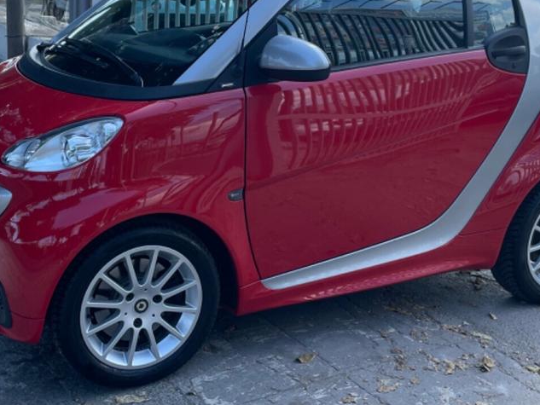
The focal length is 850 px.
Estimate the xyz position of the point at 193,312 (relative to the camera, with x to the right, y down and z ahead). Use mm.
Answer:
(-305, 433, 3376)

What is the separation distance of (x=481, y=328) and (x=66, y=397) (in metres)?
1.99

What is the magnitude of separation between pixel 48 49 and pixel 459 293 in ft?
8.03

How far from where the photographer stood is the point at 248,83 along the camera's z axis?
10.8ft

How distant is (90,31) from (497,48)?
1.92 meters

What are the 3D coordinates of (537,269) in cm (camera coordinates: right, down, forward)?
(133, 33, 436)

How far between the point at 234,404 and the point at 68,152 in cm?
116

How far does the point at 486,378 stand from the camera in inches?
145

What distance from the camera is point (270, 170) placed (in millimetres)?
3386

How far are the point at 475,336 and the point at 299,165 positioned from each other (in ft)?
4.21

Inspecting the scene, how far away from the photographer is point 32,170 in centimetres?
305

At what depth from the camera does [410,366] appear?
12.2 ft

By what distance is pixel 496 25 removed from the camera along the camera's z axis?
3.99 meters

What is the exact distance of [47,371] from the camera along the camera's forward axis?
3.46 meters

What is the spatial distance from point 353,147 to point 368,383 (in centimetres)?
97

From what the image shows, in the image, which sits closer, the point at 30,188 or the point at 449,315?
the point at 30,188

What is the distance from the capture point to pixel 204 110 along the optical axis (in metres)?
3.20

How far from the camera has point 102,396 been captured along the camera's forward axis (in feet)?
10.9

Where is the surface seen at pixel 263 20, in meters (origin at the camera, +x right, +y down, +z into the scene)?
(-0.03, -0.73, 3.37)

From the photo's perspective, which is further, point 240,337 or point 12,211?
point 240,337
